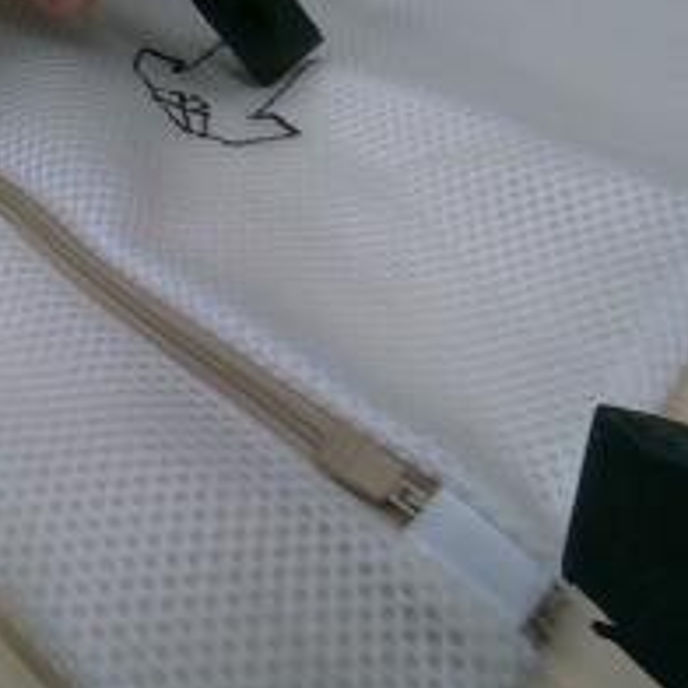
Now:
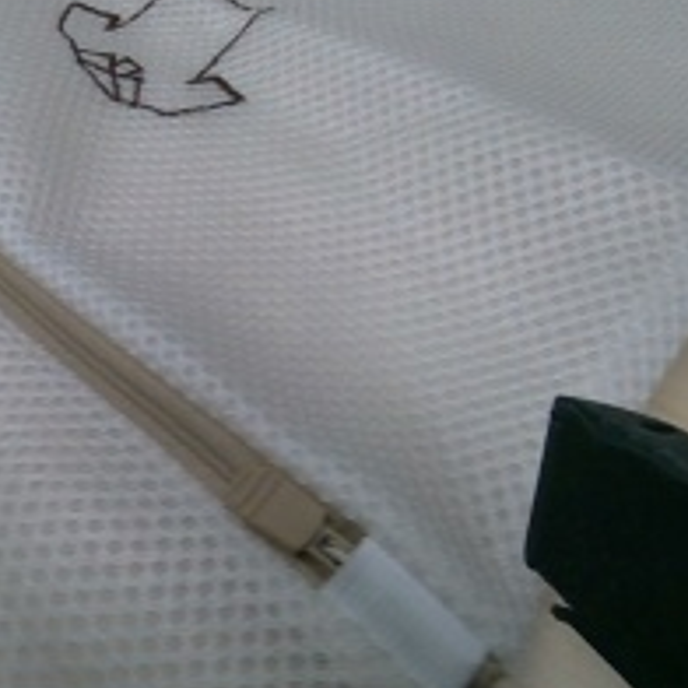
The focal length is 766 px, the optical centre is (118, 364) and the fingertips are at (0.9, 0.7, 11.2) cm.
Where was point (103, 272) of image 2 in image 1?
[190, 272]
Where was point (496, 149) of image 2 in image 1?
[529, 173]
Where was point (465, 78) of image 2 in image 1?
[497, 115]
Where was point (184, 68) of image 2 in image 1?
[245, 106]
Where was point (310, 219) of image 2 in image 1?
[366, 232]
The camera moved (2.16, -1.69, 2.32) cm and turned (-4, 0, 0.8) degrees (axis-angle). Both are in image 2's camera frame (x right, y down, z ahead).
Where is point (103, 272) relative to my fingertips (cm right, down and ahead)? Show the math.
In image 1: (190, 272)
Lens distortion: small
Corrected for the turn = (190, 272) rotated by (4, 0, -0.8) degrees = (189, 216)
Shift in x = 189 - 103 = 86 px
Pixels from centre = 189 - 118 = 71 px
Depth = (focal length × move right - pixels from centre × move ahead) / shift = (766 × 2.16 - 71 × 2.32) / 86 = (1654.56 - 164.72) / 86 = 1489.84 / 86 = 17.3 cm
Right of the camera = (x - centre x) × depth / focal length = (103 - 118) × 17.3 / 766 = -0.3 cm
Down from the camera = (y - centre y) × depth / focal length = (272 - 364) × 17.3 / 766 = -2.1 cm
From the fingertips = (right, down, depth) - fingertips = (-0.3, -2.1, 17.3) - (0.9, 0.7, 11.2) = (-1.2, -2.8, 6.1) cm
Between the fingers? no
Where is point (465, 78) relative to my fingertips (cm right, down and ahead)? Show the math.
In image 1: (497, 115)
Lens distortion: small
Corrected for the turn = (497, 115) rotated by (4, 0, -0.8) degrees = (503, 49)
Shift in x = 503 - 465 = 38 px
Pixels from centre = 503 - 118 = 385 px
Depth = (focal length × move right - pixels from centre × move ahead) / shift = (766 × 2.16 - 385 × 2.32) / 38 = (1654.56 - 893.2) / 38 = 761.36 / 38 = 20.0 cm
Right of the camera = (x - centre x) × depth / focal length = (465 - 118) × 20.0 / 766 = 9.1 cm
Down from the camera = (y - centre y) × depth / focal length = (78 - 364) × 20.0 / 766 = -7.5 cm
From the fingertips = (right, down, depth) - fingertips = (9.1, -7.5, 20.0) - (0.9, 0.7, 11.2) = (8.2, -8.2, 8.8) cm
Between the fingers? no
